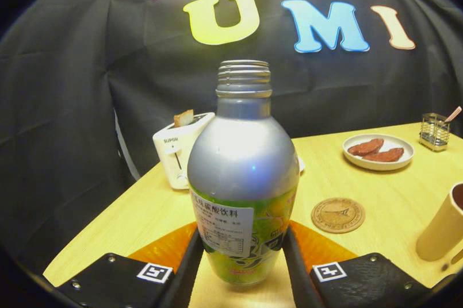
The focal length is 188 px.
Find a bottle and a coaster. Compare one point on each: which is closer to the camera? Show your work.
Bottle: pixel (243, 175), depth ≈ 8.2 cm
Coaster: pixel (337, 214), depth ≈ 25.8 cm
Comparison: 8.2 < 25.8
Answer: bottle
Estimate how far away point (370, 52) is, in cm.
54.3
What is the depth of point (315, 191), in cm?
34.3
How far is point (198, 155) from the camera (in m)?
0.090
